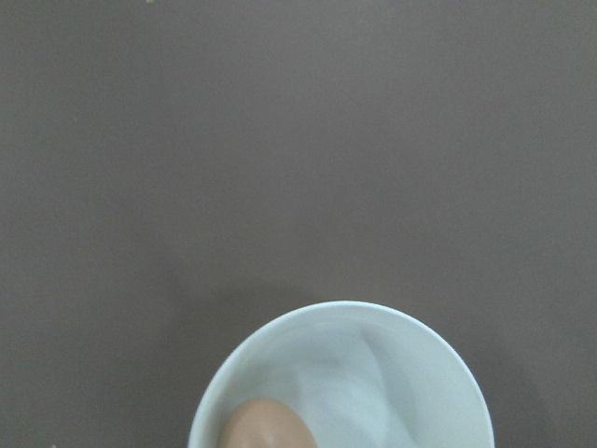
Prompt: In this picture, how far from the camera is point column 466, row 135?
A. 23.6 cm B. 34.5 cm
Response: A

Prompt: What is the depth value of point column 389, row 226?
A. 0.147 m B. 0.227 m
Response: B

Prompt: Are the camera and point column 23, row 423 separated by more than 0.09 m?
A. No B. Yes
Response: B

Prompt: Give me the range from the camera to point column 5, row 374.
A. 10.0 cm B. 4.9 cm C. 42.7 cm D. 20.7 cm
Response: D

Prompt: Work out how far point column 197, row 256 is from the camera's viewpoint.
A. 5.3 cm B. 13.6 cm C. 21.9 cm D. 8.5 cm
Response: C

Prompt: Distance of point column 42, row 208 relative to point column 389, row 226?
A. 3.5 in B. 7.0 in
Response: B

